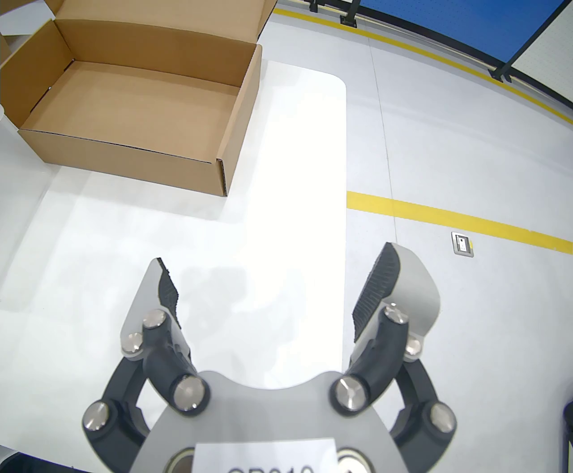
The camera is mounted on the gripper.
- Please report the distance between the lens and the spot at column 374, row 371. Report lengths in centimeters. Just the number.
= 6.3
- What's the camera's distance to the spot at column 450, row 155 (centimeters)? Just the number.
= 113.3
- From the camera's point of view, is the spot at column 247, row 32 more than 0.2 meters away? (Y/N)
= Y.
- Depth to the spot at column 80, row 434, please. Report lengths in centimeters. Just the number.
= 17.2
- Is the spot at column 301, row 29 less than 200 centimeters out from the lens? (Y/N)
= Y.
